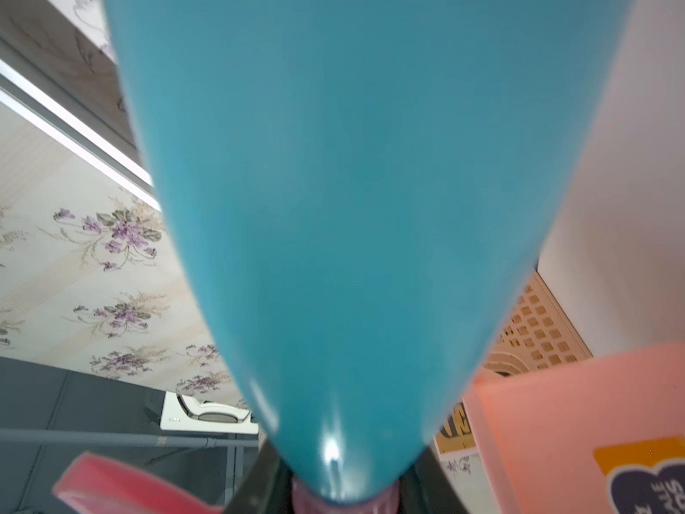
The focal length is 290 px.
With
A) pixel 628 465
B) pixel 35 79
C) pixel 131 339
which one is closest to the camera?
pixel 628 465

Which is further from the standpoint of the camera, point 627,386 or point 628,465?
point 627,386

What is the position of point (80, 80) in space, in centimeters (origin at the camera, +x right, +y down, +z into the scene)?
(-22.7, -14.3, 24.7)

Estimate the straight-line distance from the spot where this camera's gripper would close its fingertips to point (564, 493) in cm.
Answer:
16.0

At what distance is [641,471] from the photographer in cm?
15.7

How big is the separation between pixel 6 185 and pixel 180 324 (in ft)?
1.071

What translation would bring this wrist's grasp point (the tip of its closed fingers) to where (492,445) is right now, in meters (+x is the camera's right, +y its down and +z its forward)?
(0.097, 0.063, 0.092)

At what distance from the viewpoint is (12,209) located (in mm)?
344

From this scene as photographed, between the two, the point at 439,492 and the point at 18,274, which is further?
the point at 18,274

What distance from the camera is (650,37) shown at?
0.172 metres

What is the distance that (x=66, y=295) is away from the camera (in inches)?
18.28

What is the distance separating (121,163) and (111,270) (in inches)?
8.49

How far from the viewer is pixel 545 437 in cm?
18.3

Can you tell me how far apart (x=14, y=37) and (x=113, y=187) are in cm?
14.7

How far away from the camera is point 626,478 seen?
158 millimetres

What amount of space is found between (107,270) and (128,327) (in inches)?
6.50

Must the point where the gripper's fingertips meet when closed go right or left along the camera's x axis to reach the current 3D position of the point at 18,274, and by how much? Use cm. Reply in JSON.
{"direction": "left", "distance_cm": 47.7}

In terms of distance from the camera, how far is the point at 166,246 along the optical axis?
16.64 inches

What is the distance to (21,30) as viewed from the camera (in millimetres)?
215

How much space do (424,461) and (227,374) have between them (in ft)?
2.707

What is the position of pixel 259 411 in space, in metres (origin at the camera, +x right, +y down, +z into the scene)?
(-0.019, 0.032, 0.064)

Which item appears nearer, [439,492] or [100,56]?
[439,492]

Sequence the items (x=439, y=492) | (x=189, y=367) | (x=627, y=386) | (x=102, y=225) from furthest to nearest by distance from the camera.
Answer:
(x=189, y=367), (x=102, y=225), (x=627, y=386), (x=439, y=492)

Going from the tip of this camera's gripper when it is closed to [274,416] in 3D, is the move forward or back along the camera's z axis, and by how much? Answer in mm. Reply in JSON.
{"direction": "back", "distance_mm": 34}

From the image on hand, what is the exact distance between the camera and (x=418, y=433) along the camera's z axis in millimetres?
65

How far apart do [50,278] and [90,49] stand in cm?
36.5

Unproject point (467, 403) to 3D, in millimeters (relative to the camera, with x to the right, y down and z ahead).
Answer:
(91, 98, 210)
